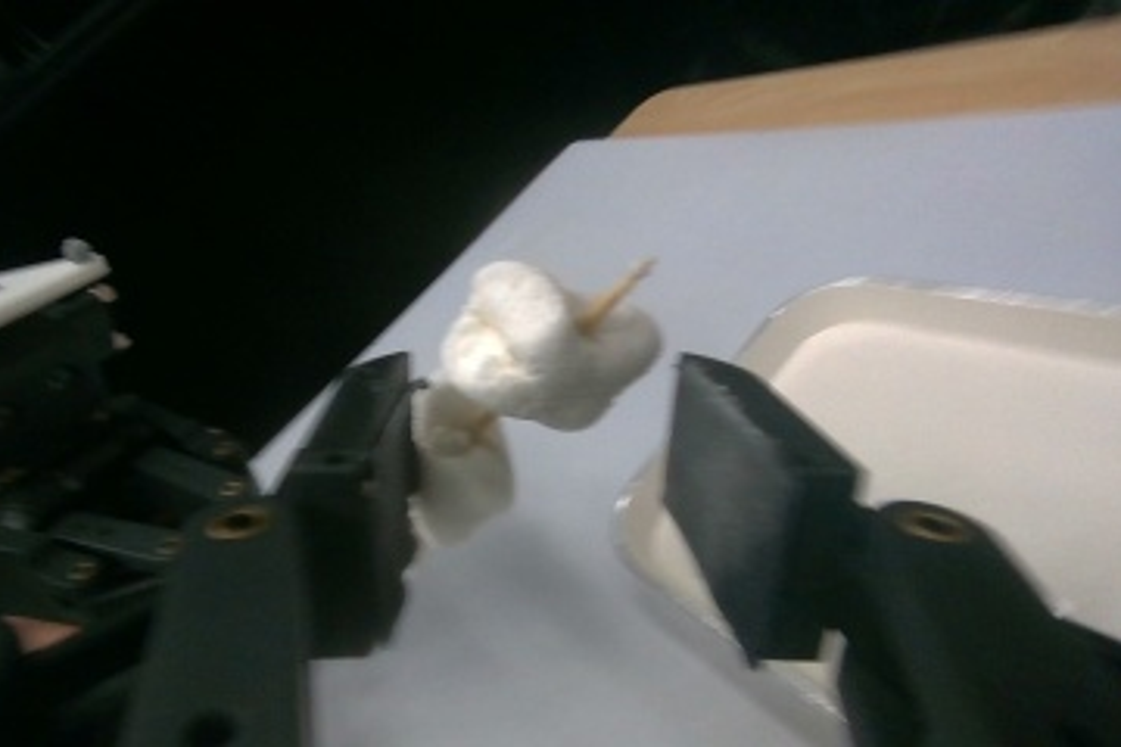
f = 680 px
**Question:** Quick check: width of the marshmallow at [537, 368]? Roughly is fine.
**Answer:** 1 in

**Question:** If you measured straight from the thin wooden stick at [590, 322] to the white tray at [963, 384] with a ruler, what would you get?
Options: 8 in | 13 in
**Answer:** 8 in

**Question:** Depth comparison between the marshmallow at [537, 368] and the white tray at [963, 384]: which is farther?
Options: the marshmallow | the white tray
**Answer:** the white tray

